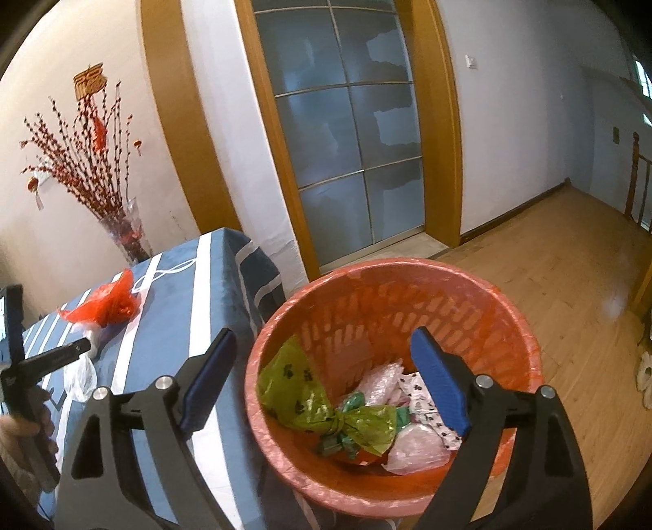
[request] Pixel [209, 225] or pixel [200, 348], which one's closer? Reply in plain English.
[reply] Of pixel [200, 348] and pixel [209, 225], the lower depth value goes to pixel [200, 348].
[request] Pixel [294, 104] or pixel [393, 195], which one's closer? Reply in plain English.
[reply] Of pixel [393, 195] and pixel [294, 104], the lower depth value goes to pixel [294, 104].
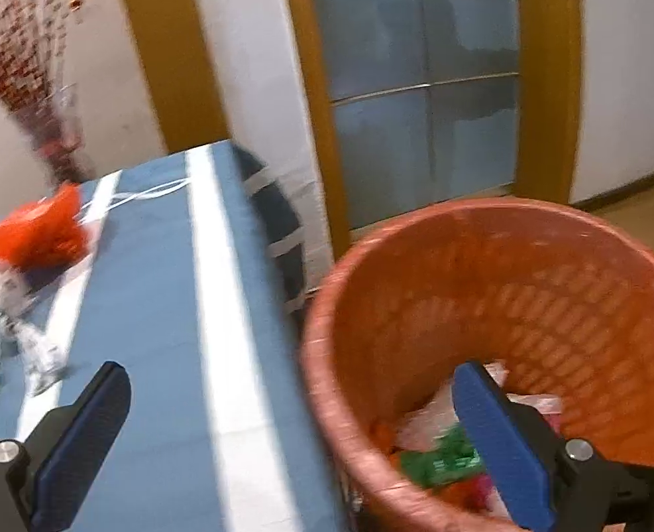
[request] Pixel [231, 328] or pixel [254, 464], which one's closer? Reply in plain English.
[reply] Of pixel [254, 464] and pixel [231, 328], the lower depth value goes to pixel [254, 464].
[request] Pixel [325, 95] or pixel [352, 389], which one's closer? Reply in plain English.
[reply] Of pixel [352, 389] and pixel [325, 95], the lower depth value goes to pixel [352, 389].
